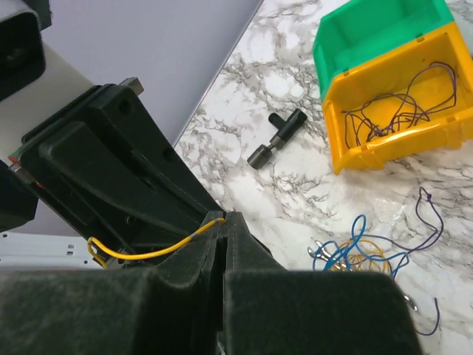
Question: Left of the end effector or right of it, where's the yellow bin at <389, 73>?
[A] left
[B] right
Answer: B

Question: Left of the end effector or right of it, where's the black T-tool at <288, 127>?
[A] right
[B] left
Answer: A

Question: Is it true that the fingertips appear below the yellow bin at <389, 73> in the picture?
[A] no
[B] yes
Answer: B

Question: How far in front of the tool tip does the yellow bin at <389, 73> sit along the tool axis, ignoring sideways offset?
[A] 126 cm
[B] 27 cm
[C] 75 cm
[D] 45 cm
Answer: B

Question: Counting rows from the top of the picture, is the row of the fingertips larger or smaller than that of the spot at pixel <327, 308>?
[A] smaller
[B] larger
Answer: A

